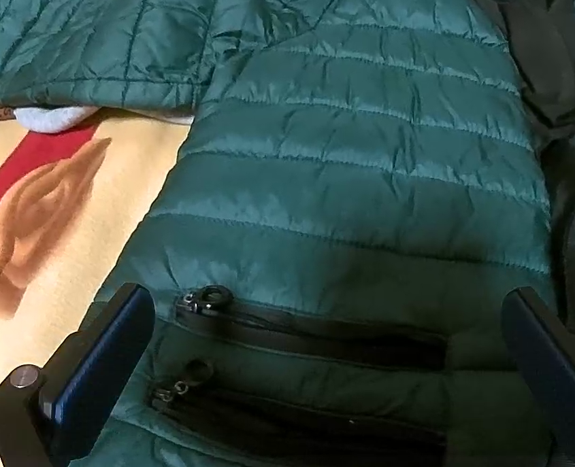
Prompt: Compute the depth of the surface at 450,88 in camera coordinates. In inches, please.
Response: Close to 9.9in.

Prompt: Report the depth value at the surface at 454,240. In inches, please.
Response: The depth is 7.3in.

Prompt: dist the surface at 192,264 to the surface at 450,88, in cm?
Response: It's about 19.7cm.

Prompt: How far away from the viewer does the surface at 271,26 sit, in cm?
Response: Somewhere near 27.4cm.

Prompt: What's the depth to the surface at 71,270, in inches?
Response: The camera is 8.1in from the surface at 71,270.

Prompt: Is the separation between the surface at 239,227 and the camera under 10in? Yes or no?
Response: yes

